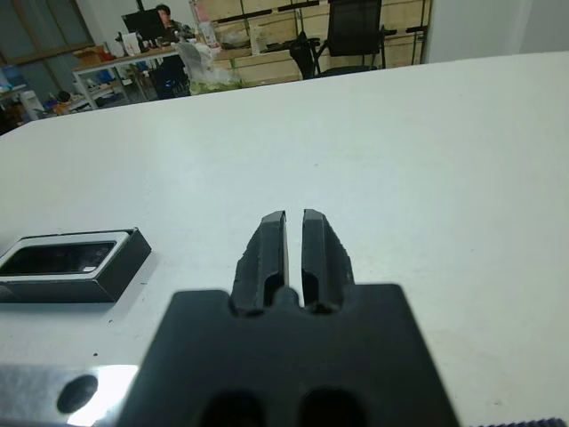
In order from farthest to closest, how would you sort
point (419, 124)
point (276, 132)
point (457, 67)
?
point (457, 67), point (276, 132), point (419, 124)

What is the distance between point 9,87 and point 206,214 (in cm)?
394.6

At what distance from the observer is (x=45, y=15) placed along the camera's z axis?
3353mm

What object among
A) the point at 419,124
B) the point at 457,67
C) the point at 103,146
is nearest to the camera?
the point at 419,124

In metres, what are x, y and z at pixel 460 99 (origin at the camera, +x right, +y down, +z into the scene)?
(0.228, -0.176, 0.357)

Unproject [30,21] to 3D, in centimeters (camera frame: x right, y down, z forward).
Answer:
(-345.0, -270.9, 320.0)

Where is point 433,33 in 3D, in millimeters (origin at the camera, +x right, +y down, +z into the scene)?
(1107, -1547, 2064)

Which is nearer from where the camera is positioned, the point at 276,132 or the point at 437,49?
the point at 276,132

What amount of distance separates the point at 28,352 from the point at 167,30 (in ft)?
13.196

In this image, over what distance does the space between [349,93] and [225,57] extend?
2496 millimetres

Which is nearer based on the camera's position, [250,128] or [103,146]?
[250,128]

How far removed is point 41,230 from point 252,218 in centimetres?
21.7

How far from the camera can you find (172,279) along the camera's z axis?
17.7cm

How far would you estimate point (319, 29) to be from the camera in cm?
225.0

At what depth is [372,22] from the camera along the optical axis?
1.946 metres

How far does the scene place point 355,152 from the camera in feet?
0.925

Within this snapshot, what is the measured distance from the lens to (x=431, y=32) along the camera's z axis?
2.062 m

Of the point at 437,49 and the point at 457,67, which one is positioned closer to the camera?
the point at 457,67

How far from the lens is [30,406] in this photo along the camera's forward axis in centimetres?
12.2

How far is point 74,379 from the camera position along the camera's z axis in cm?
13.2

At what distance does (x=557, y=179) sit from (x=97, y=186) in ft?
1.495

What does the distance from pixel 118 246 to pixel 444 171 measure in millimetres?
262

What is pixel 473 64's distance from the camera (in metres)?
0.483
